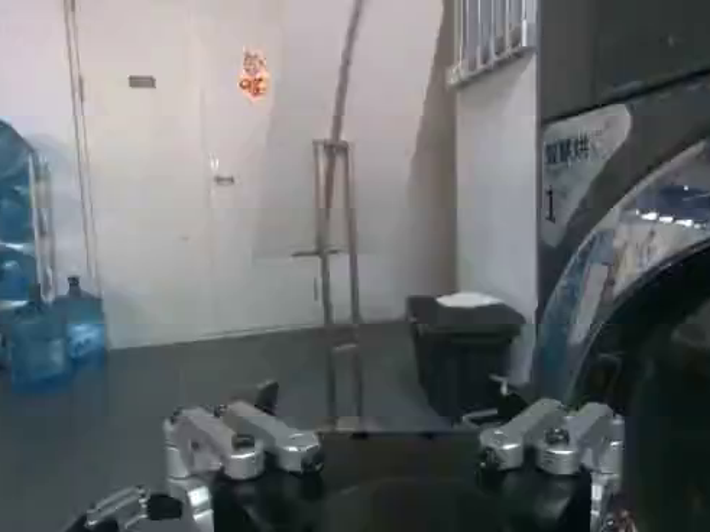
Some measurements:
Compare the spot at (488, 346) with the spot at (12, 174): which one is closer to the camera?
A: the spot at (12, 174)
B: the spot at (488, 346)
B: the spot at (488, 346)
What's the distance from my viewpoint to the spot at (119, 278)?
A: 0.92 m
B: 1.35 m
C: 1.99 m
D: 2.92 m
D: 2.92 m
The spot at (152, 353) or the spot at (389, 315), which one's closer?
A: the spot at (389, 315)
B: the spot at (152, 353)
B: the spot at (152, 353)
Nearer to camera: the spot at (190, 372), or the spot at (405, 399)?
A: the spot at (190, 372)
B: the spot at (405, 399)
B: the spot at (405, 399)
